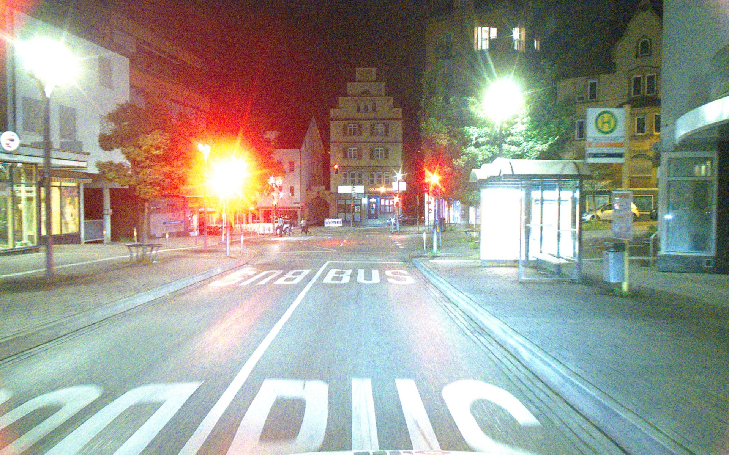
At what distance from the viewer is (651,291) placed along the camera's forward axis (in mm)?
11831

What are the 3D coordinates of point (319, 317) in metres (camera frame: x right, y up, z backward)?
(-0.80, -1.41, -9.66)

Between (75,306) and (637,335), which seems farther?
(75,306)

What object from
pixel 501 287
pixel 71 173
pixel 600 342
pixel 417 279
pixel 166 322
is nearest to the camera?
pixel 600 342

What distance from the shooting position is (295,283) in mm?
14557

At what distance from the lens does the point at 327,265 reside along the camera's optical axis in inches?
779

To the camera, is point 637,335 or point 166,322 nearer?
point 637,335

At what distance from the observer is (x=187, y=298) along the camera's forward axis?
1232 centimetres

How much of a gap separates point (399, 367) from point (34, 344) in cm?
486

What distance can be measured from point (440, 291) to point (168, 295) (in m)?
5.87

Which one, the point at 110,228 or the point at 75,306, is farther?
the point at 110,228

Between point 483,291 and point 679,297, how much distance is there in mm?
3471

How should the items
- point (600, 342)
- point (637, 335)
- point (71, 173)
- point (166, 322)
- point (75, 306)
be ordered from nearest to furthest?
1. point (600, 342)
2. point (637, 335)
3. point (166, 322)
4. point (75, 306)
5. point (71, 173)

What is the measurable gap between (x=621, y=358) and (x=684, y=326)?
2.49 meters

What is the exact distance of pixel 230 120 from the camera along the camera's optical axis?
53.0m

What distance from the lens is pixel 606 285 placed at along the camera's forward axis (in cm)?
1269

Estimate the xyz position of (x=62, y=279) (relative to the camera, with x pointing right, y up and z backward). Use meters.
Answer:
(-7.39, -1.28, -14.73)

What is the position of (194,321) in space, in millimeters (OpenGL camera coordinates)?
(-2684, -1416, -9343)

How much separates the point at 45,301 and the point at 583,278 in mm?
10935

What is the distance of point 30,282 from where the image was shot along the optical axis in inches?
562

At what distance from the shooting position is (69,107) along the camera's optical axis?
1155 inches

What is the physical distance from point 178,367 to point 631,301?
753 cm

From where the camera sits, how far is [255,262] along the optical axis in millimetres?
22704
